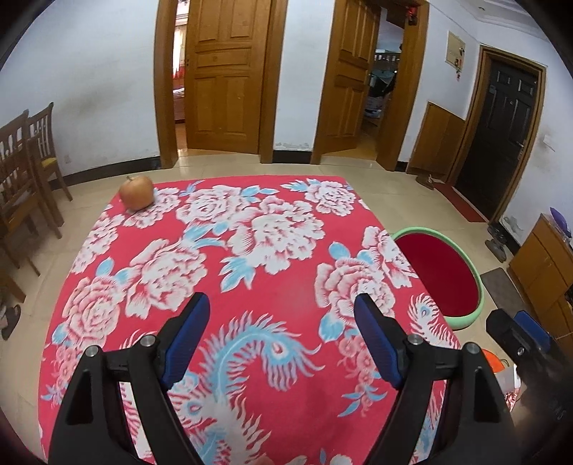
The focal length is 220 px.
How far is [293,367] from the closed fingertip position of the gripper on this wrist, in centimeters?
11.2

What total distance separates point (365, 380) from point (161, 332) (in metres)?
0.203

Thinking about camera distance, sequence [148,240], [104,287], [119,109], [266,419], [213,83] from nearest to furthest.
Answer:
[266,419] < [104,287] < [148,240] < [119,109] < [213,83]

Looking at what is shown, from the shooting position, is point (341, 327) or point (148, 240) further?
point (148, 240)

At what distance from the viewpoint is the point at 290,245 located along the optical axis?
32.2 centimetres

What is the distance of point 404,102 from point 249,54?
4.962 feet

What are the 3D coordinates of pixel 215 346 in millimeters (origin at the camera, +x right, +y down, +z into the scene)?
(-70, 112, 197)

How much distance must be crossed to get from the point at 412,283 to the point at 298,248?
182 mm

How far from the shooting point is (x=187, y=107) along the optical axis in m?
1.732

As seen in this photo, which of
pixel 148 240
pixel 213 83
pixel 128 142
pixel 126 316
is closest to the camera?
pixel 126 316

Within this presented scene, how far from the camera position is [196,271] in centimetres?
26.7

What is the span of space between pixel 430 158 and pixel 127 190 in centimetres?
275.0

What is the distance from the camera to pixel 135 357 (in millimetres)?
56

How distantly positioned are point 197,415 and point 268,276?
18.7cm

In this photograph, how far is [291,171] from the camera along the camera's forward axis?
69.68 inches

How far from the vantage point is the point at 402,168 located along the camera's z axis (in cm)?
214.0

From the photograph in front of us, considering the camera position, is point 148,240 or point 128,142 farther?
point 128,142

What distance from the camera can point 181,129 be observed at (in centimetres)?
238.5

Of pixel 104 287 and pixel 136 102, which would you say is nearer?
pixel 104 287

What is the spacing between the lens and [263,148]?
1.789 m

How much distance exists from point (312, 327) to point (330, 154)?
2258mm

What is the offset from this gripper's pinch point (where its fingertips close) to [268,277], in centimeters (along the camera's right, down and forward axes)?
(-2.0, 1.7, 14.3)

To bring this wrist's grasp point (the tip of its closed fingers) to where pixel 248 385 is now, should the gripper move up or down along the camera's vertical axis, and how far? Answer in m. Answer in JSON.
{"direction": "down", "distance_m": 0.105}

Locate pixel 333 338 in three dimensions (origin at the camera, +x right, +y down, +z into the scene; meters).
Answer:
(0.053, 0.111, 0.217)

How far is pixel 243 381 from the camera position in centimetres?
17.3

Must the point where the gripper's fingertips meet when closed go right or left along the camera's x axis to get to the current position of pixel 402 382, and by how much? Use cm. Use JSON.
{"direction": "right", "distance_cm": 4.1}

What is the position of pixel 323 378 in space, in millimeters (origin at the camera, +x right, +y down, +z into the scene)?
(38, 140, 182)
